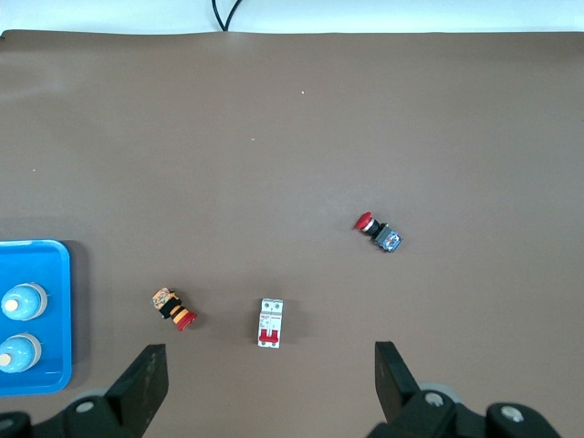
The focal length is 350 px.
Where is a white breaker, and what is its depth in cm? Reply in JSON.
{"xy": [270, 315], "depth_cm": 57.9}
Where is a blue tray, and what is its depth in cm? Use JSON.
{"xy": [39, 262], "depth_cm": 63.1}
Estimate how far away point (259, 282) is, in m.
0.638
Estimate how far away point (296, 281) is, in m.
0.639
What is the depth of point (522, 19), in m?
0.665
